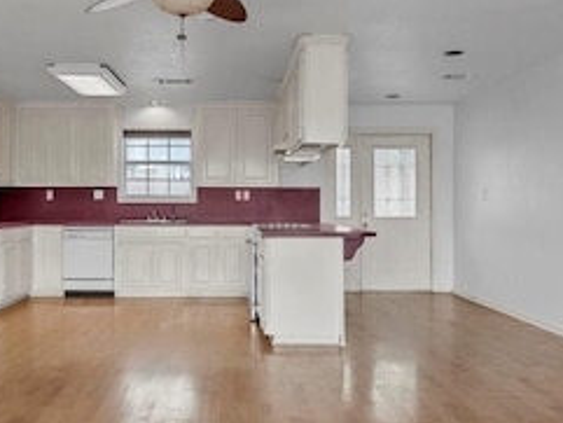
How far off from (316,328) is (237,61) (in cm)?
253

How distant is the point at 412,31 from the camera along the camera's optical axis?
5.52 meters

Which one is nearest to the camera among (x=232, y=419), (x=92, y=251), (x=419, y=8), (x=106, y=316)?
(x=232, y=419)

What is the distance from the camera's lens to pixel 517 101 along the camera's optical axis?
7.43 m

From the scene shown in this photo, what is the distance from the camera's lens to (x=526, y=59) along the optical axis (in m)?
6.71

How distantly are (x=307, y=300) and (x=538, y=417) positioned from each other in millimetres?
2210

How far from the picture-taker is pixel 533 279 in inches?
277

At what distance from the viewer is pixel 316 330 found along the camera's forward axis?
583 cm

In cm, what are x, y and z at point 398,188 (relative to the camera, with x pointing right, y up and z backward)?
(150, 31, -934)

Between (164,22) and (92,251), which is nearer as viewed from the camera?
(164,22)

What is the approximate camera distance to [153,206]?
9.24m

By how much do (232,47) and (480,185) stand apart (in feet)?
12.7

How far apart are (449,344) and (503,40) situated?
255 cm

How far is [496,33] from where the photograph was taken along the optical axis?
5664 mm

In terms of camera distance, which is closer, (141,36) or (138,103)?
(141,36)

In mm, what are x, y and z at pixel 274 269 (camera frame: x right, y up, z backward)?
(-75, -482, -5874)

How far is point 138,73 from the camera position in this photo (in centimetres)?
705

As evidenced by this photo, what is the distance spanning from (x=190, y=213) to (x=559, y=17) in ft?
17.5

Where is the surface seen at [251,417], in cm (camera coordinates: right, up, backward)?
(-18, -113, -389)

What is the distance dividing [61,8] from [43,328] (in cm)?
321

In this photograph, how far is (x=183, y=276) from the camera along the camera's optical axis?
8.69 meters

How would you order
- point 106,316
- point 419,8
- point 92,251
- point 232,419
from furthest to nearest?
1. point 92,251
2. point 106,316
3. point 419,8
4. point 232,419

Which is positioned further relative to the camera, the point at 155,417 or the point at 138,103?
the point at 138,103
